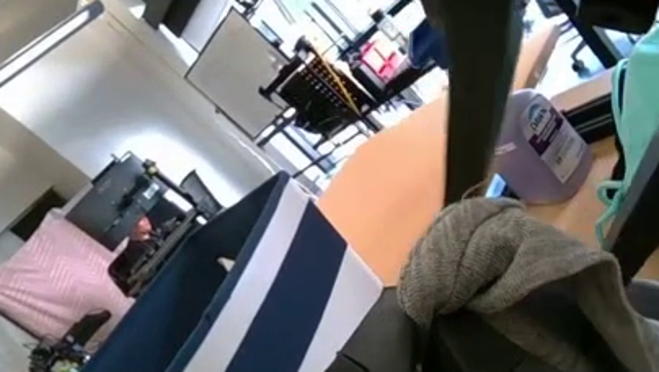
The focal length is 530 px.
(1) how far away is pixel x=134, y=206 from the camera in this shot
[metres] No need to be exact. Leave out the unit.
Solution: 3.2
(2) I'm trying to tell which is farther from the camera, pixel x=486, y=302 or pixel x=390, y=67.
Solution: pixel x=390, y=67
(3) Could you estimate how much farther pixel x=20, y=88 is from the camera than pixel x=397, y=66 in metres? No need to be exact. Leave out the unit.
Solution: 1.5
(4) Please tell me the depth of pixel x=17, y=178 as seen from the camera. [metres] No need to be exact. Leave out the unit.
Solution: 3.9
(5) Tell me the distance between pixel x=397, y=66 and pixel x=20, y=88. [metres] No need to be exact. Leave out the unit.
Solution: 2.9
(6) Would you say pixel x=545, y=371 lies more than 0.034 m from where the camera is?
Solution: yes
(7) How far is it from pixel x=486, y=302 over to pixel x=17, y=178 in metres? No need to be exact. Leave out the unit.
Solution: 4.4
